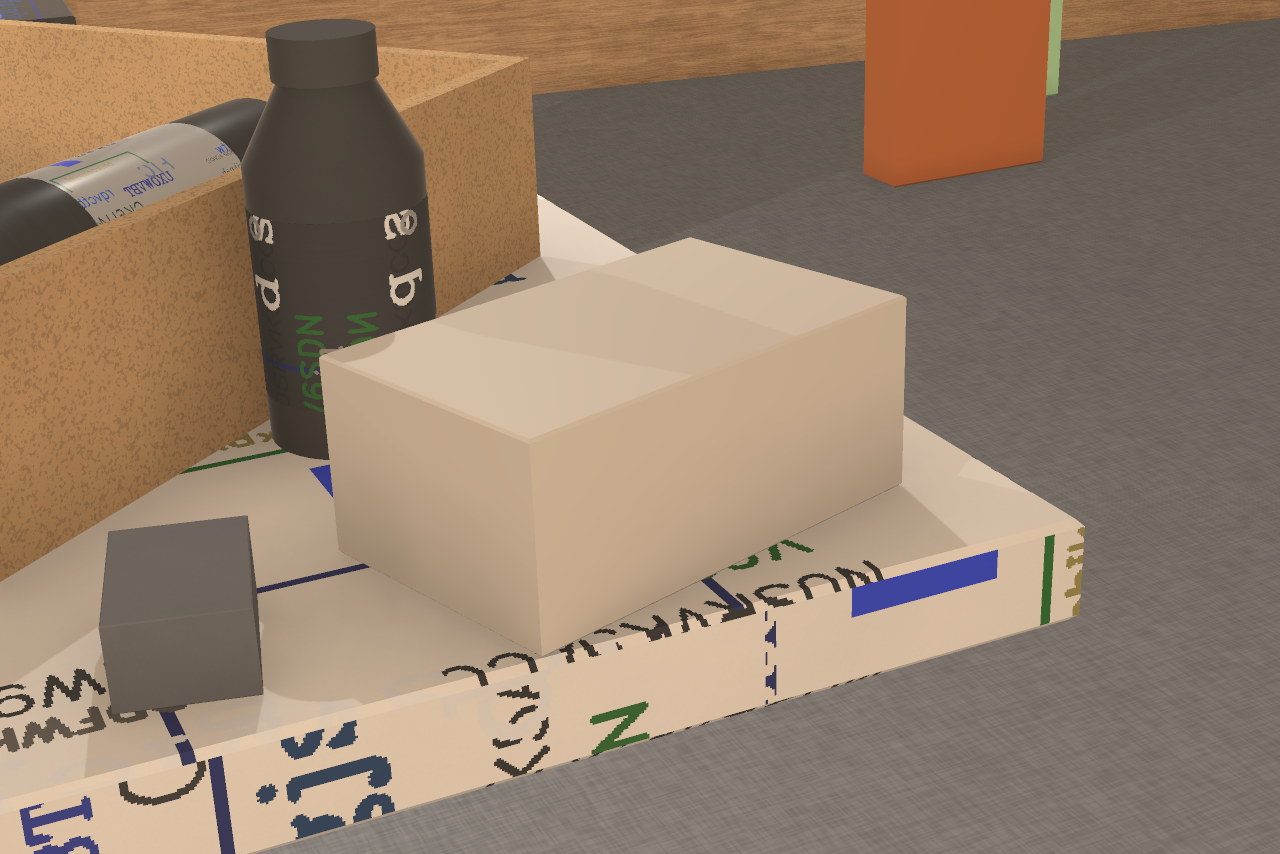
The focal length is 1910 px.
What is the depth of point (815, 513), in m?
0.495
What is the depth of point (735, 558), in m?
0.477
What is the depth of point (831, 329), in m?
0.479
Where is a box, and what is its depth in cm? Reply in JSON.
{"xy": [613, 434], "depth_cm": 43.4}
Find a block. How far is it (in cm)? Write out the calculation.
Location: (180, 615)
Opposite edges: (99, 624), (257, 605)
Size in the image = sqrt((257 - 99)^2 + (624 - 605)^2) = 159 px
True size: about 3.4 cm
Depth = focal length * true size / size in the image = 1910 * 3.4 / 159 = 40.8 cm
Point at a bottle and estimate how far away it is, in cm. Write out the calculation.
Location: (330, 217)
Opposite edges: (250, 247), (429, 228)
Size in the image = sqrt((429 - 250)^2 + (247 - 228)^2) = 180 px
True size: about 5.0 cm
Depth = focal length * true size / size in the image = 1910 * 5.0 / 180 = 53.1 cm
